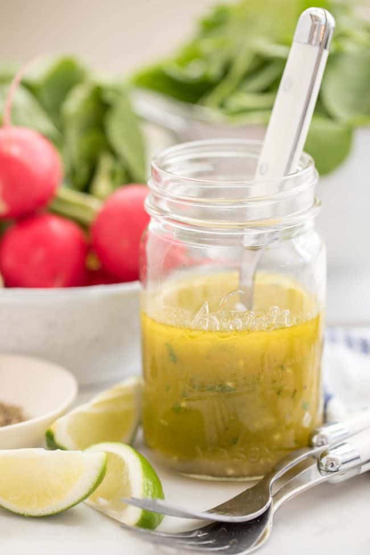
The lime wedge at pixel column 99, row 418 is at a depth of 52 cm.
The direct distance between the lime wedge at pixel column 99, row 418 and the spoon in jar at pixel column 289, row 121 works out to 14 cm.
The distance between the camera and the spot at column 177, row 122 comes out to 71 cm.
